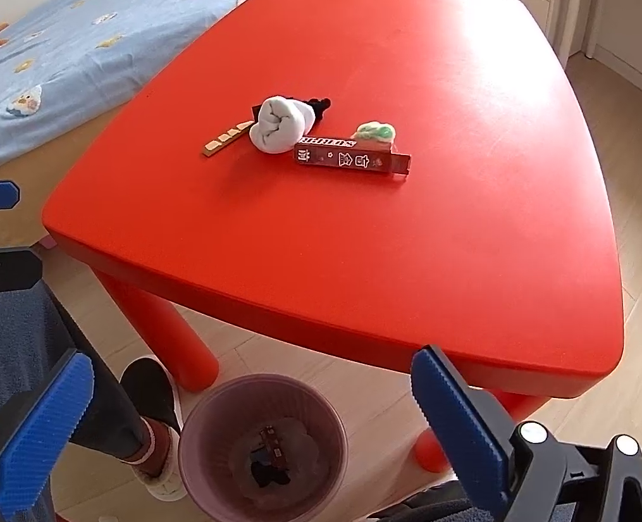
> Is the spot at <69, 392> farther from the camera than the spot at <179, 428>, or is it the other way around?
the spot at <179, 428>
> Is the spot at <369, 81> farther from the camera than the spot at <296, 226>, or is it the other way around?
the spot at <369, 81>
> Is the spot at <105, 3> farther from the camera than the spot at <112, 116>, or is it the other way around?
the spot at <105, 3>
> How far away from the viewer does the spot at <78, 220> sit?
11.6 inches
> What is the Euclidean distance between the spot at <78, 220> and the spot at <105, 3>?
46.5 inches
> Say how far the spot at <369, 81> is from the spot at <112, 116>.
21.6 inches
> Give an estimate of the distance between the spot at <296, 226> and the spot at <69, 392>.
8.2 inches
